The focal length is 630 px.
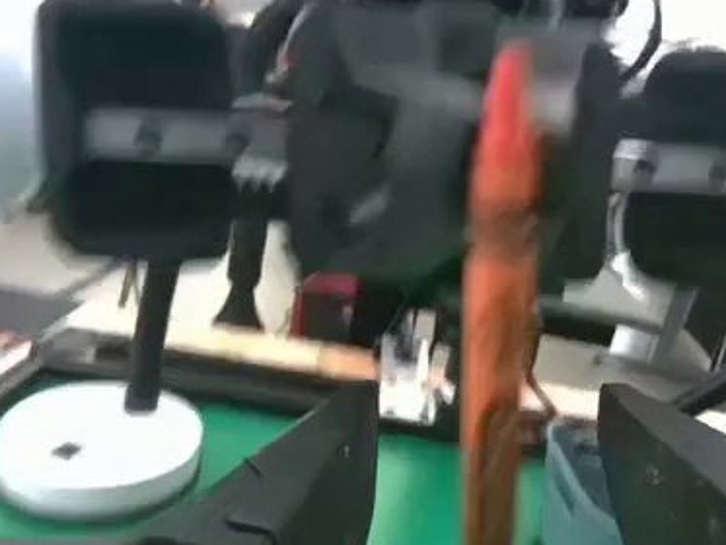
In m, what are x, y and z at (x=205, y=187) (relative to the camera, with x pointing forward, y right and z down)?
(0.163, -0.039, -0.021)

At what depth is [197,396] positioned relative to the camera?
21.57 inches

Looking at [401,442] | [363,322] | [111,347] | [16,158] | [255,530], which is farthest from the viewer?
[363,322]

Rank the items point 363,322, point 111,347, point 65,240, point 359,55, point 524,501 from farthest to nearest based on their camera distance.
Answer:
1. point 363,322
2. point 111,347
3. point 524,501
4. point 65,240
5. point 359,55

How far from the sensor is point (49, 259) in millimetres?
3260

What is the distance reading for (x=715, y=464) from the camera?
0.226 feet

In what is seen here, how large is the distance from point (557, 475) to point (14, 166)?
0.366m

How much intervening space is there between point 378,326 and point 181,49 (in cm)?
73.4

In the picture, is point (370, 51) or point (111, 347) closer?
point (370, 51)

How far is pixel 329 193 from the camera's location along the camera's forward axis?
138 mm

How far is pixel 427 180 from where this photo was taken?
0.102m

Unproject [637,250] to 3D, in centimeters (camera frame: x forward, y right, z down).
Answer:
(16.7, 7.6, -0.6)

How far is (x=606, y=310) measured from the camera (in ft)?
2.865

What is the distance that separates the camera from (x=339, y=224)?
5.44 inches

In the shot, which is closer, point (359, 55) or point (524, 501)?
point (359, 55)

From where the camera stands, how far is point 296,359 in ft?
2.114

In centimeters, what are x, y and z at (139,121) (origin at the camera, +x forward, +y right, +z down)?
(15.9, -5.3, -3.6)

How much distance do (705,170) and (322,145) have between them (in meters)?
0.100

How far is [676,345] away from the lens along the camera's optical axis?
3239mm

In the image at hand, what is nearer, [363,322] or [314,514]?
[314,514]

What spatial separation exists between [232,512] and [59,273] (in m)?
3.355

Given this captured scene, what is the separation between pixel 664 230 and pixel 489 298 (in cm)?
10.8
